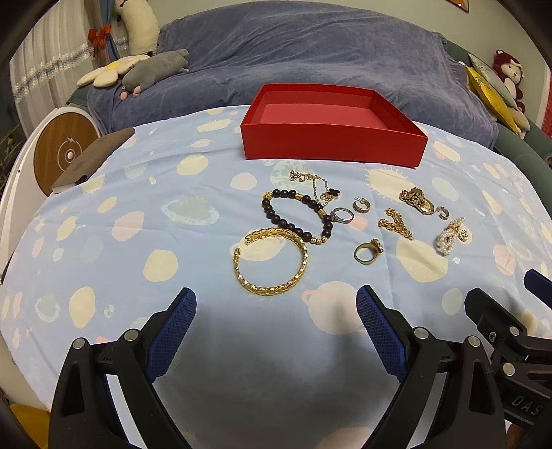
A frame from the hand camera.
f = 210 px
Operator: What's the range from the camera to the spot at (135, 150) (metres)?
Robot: 0.317
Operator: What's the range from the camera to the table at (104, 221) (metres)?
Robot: 0.204
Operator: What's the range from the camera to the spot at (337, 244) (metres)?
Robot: 0.174
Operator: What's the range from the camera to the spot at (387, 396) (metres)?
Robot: 0.094
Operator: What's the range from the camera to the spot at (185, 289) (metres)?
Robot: 0.111
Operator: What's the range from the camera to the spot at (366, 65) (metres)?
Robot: 0.799
